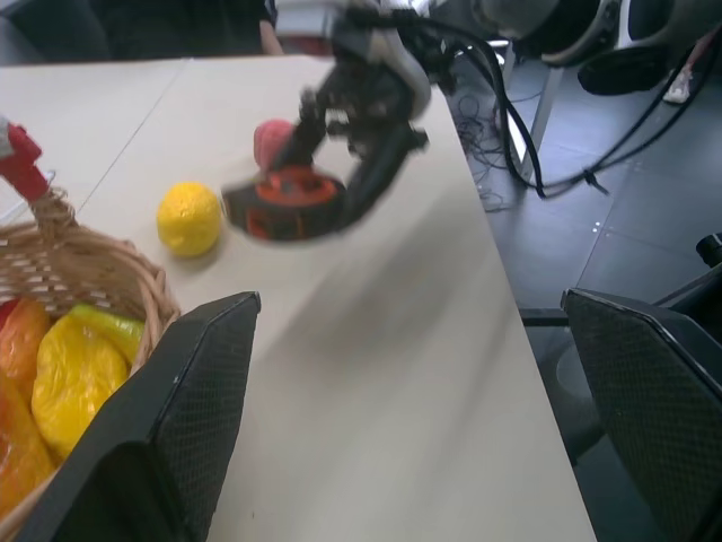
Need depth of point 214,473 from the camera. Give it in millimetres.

It's about 70 millimeters away.

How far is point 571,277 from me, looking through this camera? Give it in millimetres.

It's 1253 millimeters away.

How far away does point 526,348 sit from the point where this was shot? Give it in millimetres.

It's about 318 millimeters away.

